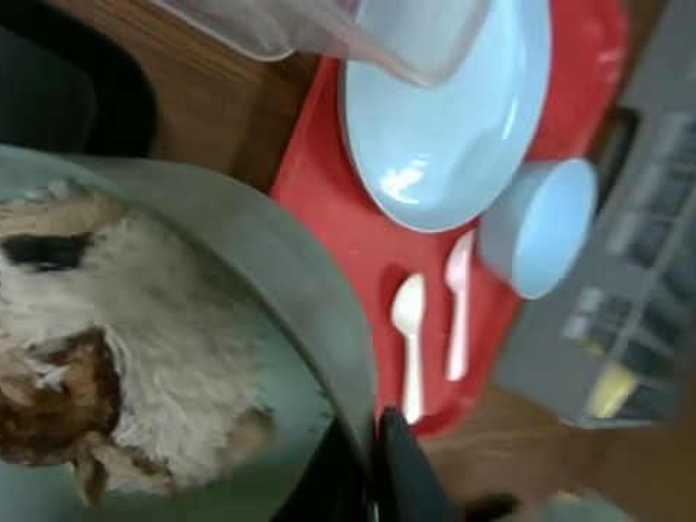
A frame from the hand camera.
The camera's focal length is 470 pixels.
The segment joining the pale green bowl at x=322, y=311 and point x=300, y=199 has a length of nineteen centimetres.
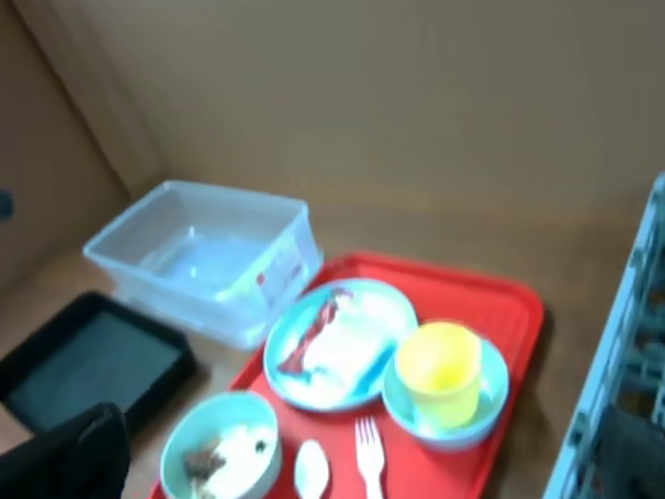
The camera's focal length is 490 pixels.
The segment joining the black tray at x=88, y=362 and point x=203, y=77 has a length of fifty centimetres.
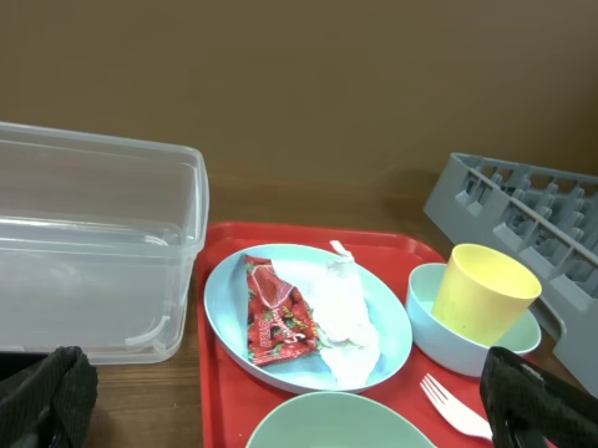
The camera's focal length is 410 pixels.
The segment joining point x=339, y=223 and the green bowl at x=344, y=424 has a length of thirty-three centimetres.
